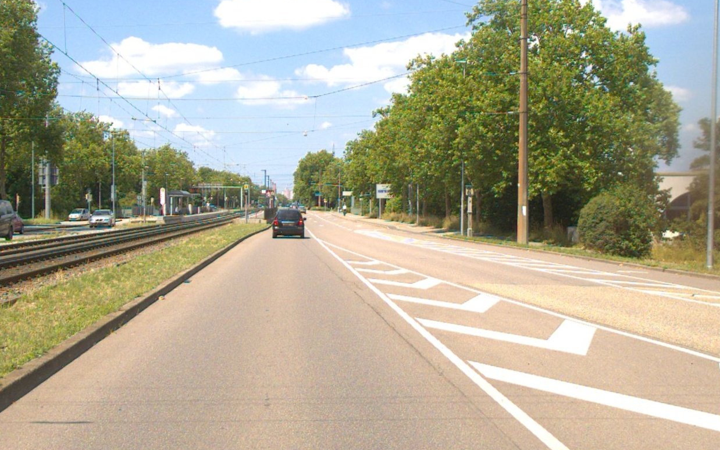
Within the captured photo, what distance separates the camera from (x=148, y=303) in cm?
1442

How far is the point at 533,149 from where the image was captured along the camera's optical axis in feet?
169

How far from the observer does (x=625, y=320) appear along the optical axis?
47.2 feet

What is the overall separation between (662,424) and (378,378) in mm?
2644

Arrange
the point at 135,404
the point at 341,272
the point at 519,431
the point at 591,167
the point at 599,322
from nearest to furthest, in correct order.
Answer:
the point at 519,431, the point at 135,404, the point at 599,322, the point at 341,272, the point at 591,167

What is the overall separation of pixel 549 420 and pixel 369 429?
1444mm

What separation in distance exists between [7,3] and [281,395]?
64853mm

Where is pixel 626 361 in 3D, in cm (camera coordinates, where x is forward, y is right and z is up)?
(1022, 284, -139)

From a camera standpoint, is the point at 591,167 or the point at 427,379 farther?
the point at 591,167

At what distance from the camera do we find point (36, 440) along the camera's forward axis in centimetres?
622

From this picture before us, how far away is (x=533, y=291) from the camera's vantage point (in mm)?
19350

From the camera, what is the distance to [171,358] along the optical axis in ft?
31.6

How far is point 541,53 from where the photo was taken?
5308cm

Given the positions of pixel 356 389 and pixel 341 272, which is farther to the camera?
pixel 341 272

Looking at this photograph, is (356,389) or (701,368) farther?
(701,368)

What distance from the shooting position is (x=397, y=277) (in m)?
22.6

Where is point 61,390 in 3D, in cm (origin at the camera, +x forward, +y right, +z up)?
(787, -254, -134)

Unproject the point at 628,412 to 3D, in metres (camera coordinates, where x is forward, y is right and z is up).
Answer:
(7.58, 2.12, -1.41)

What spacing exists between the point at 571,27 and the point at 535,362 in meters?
48.0

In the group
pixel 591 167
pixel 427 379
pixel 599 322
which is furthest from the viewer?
pixel 591 167

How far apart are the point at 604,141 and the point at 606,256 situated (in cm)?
1971

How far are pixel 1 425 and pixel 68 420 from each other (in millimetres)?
459

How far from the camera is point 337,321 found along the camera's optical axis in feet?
43.2
